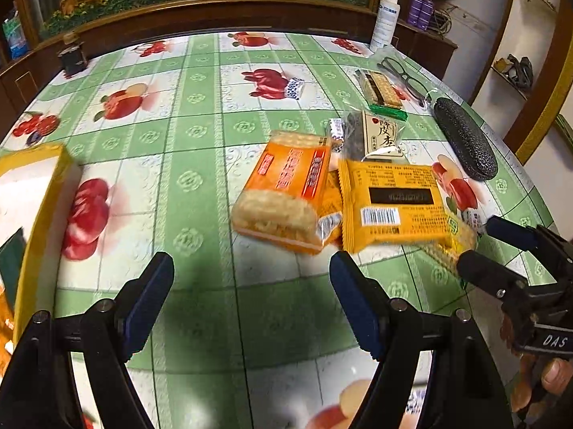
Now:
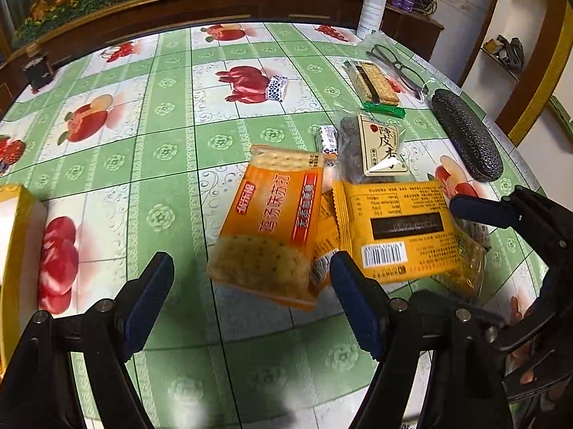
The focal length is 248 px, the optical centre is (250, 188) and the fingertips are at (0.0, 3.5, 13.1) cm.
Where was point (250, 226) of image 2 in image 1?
[268, 184]
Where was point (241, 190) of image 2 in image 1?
[262, 158]
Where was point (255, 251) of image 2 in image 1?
[271, 204]
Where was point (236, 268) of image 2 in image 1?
[255, 217]
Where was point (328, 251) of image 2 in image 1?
[332, 213]
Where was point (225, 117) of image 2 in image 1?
[249, 108]
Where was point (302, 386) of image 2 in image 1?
[306, 335]
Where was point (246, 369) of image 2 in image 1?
[255, 314]
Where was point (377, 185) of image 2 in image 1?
[375, 163]
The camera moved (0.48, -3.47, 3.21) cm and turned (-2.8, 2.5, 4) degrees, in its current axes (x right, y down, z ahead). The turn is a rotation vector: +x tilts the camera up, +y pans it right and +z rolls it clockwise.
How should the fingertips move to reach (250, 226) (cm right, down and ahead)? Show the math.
In image 1: (268, 184)
Lens distortion: small
With the camera's turn undone = (268, 184) rotated by (2.8, -2.5, -4) degrees = (256, 171)
Parallax in y = 171 − 226 = -55 px
Pixels from centre = 171 − 188 = -17 px
Depth = (focal length × move down − pixels from centre × move ahead) ÷ parallax = (248 × (-3.47) − (-17) × 3.21) ÷ (-55) = (-860.56 − (-54.57)) ÷ (-55) = -805.99 ÷ (-55) = 14.7 cm
Right of the camera = (x − centre x) × depth ÷ focal length = (250 − 250) × 14.7 ÷ 248 = 0.0 cm
Down from the camera = (y − centre y) × depth ÷ focal length = (226 − 188) × 14.7 ÷ 248 = 2.3 cm
Offset = (right, down, depth) − fingertips = (0.0, 2.3, 14.7) − (0.0, 3.5, 13.1) = (0.0, -1.2, 1.6) cm
Between the fingers? no
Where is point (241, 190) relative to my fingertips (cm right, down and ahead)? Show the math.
In image 1: (262, 158)
Lens distortion: small
With the camera's turn undone = (262, 158) rotated by (2.8, -2.5, -4) degrees = (249, 145)
Parallax in y = 145 − 190 = -45 px
Pixels from centre = 145 − 188 = -43 px
Depth = (focal length × move down − pixels from centre × move ahead) ÷ parallax = (248 × (-3.47) − (-43) × 3.21) ÷ (-45) = (-860.56 − (-138.03)) ÷ (-45) = -722.53 ÷ (-45) = 16.1 cm
Right of the camera = (x − centre x) × depth ÷ focal length = (241 − 250) × 16.1 ÷ 248 = -0.6 cm
Down from the camera = (y − centre y) × depth ÷ focal length = (190 − 188) × 16.1 ÷ 248 = 0.1 cm
Offset = (right, down, depth) − fingertips = (-0.6, 0.1, 16.1) − (0.0, 3.5, 13.1) = (-0.6, -3.4, 3.0) cm
Between the fingers? no
